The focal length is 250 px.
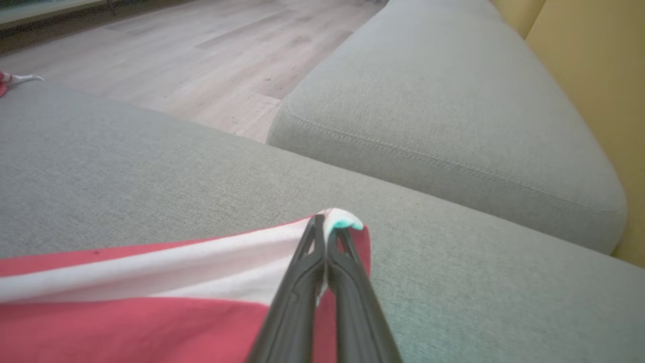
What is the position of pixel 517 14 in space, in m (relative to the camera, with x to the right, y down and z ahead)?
(0.870, -0.837, 1.052)

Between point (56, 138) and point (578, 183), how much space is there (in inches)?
23.74

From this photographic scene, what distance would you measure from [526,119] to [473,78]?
124 millimetres

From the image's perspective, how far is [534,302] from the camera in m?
0.16

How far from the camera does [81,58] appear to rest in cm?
121.4

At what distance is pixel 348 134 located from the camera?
0.36 meters

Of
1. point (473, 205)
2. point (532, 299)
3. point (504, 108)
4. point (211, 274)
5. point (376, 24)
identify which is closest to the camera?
point (211, 274)

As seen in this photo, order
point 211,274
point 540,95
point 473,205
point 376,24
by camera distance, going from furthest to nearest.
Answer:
point 376,24, point 540,95, point 473,205, point 211,274

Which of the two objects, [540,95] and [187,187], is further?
[540,95]

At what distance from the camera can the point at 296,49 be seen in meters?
1.50

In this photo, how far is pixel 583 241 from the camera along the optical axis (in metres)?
0.32

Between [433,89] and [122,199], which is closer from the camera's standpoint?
[122,199]

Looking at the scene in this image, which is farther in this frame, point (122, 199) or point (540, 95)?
point (540, 95)

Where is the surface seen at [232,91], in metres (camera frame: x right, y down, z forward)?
(-0.398, -0.489, 1.090)

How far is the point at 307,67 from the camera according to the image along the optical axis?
132.0 cm

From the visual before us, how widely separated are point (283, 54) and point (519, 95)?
4.350 ft

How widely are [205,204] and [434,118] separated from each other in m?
0.33

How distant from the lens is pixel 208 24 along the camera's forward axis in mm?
1691

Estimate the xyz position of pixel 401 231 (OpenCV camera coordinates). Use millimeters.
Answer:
(61, 23, 194)

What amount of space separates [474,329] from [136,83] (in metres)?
1.43

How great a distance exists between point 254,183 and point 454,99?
1.155 feet

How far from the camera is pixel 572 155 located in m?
0.34

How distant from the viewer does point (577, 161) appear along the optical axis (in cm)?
33.5
